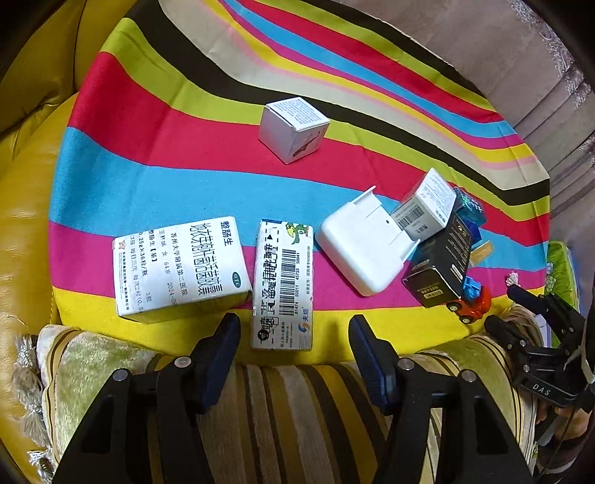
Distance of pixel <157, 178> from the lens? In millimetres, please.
Roughly 145mm from the viewpoint.
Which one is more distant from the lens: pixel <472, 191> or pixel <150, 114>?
Pixel <472, 191> is the farther one.
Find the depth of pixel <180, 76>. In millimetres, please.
The depth is 153mm.
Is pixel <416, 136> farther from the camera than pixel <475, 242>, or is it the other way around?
Looks like pixel <416, 136>.
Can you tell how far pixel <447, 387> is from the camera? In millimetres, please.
60mm from the camera.
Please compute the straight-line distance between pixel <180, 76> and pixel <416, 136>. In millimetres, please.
Straight line: 335mm.
